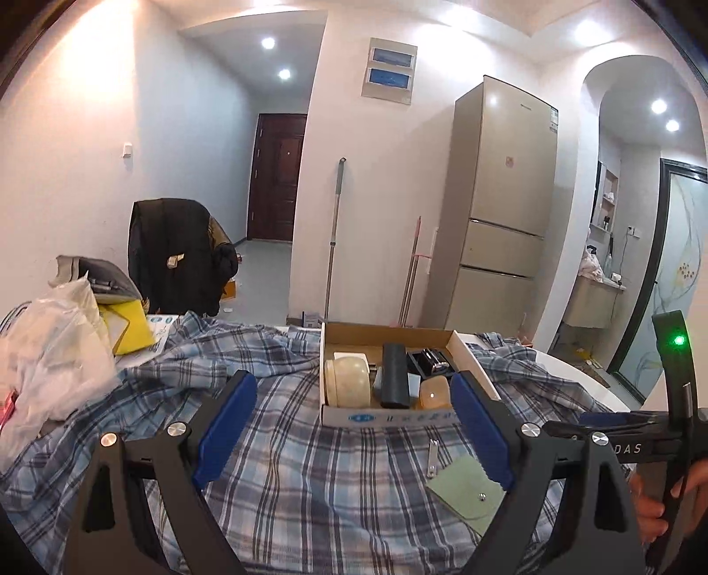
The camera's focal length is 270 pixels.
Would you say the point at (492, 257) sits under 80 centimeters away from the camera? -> Nope
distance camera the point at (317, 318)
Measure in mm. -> 1916 millimeters
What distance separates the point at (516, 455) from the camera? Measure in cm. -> 6.1 centimeters
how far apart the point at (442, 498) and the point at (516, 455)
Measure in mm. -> 221 millimeters
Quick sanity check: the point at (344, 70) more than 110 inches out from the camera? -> Nope
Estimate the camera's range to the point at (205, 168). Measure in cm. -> 245.9 centimeters
